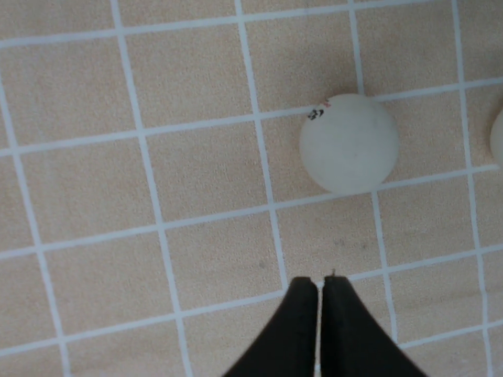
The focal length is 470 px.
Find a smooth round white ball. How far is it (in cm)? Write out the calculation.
Location: (349, 137)
Endpoints: (349, 94), (349, 194)
Size in the image = 194 - 94 = 100 px
Real size ≈ 3.8 cm
Distance from the camera = focal length * real size / size in the image = 470 * 3.8 / 100 = 17.9 cm
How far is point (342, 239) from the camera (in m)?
0.214
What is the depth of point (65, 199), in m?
0.189
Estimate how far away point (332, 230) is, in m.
0.212
